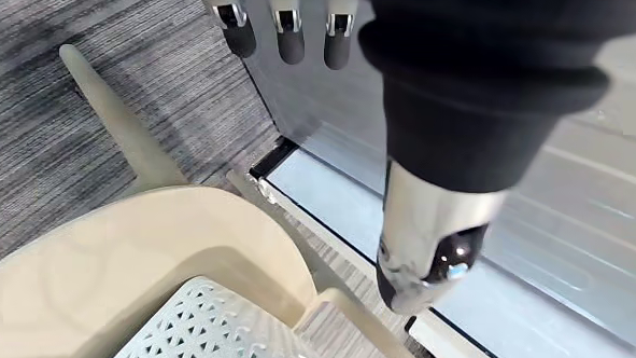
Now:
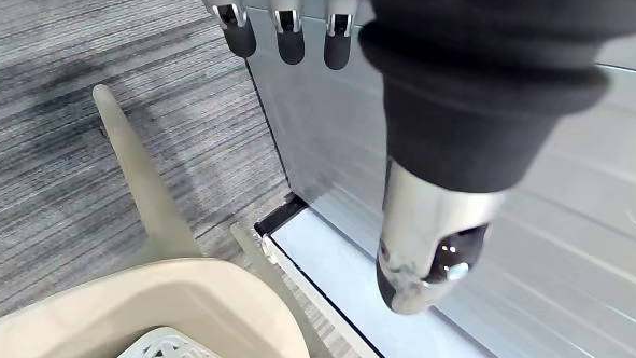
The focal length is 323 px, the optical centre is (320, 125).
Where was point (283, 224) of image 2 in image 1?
[277, 167]
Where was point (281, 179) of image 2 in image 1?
[269, 124]
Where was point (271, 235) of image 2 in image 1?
[267, 178]
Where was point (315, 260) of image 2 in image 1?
[311, 194]
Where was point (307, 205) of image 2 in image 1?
[297, 146]
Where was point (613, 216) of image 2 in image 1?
hidden
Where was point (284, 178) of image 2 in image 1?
[271, 123]
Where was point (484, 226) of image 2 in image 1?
on the gripper
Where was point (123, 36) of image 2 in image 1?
out of view
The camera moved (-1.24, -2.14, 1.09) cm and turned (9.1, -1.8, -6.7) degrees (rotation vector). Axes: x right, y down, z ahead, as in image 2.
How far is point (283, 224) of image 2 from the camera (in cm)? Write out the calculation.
Same point in image 1: (277, 167)
Lens distortion: small
Without the rotation = (277, 167) rotated by (-9.1, 1.8, 6.7) degrees = (278, 215)
Disparity in y = 215 - 224 = -9 px, too small to triangulate
Estimated depth ≈ 79.8 cm
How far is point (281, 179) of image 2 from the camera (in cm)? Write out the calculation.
Same point in image 1: (269, 124)
Lens distortion: small
Without the rotation = (269, 124) rotated by (-9.1, 1.8, 6.7) degrees = (276, 170)
Disparity in y = 170 - 179 = -9 px, too small to triangulate
Estimated depth ≈ 79.5 cm
